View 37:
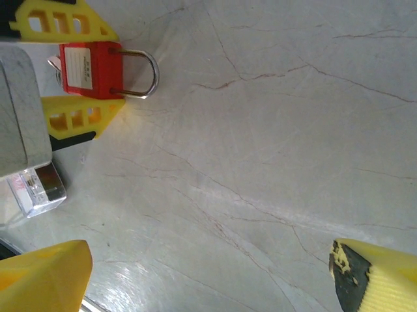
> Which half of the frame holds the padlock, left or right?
Left
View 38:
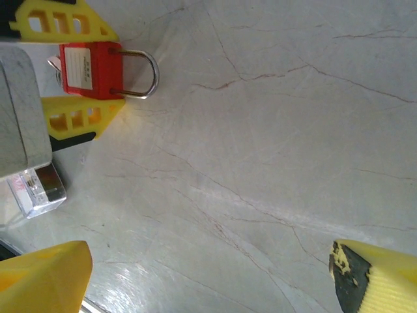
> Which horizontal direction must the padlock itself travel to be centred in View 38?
Right
